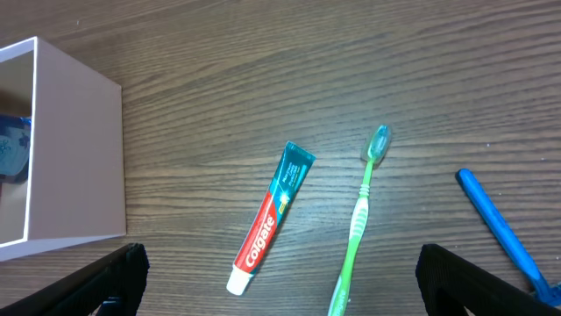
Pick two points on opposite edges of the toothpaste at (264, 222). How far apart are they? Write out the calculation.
True span: about 14.6 cm
Opposite edges: (230, 291), (302, 148)
Span in the image = sqrt((302 - 230)^2 + (291 - 148)^2) = 160 px
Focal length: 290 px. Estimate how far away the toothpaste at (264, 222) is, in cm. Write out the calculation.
Depth = focal length * true span / span in the image = 290 * 14.6 / 160 = 26.5 cm
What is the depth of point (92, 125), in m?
0.296
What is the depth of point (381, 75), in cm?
28.3
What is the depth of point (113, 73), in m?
0.367
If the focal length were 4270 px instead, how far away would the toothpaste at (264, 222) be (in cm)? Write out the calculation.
Depth = focal length * true span / span in the image = 4270 * 14.6 / 160 = 389.6 cm
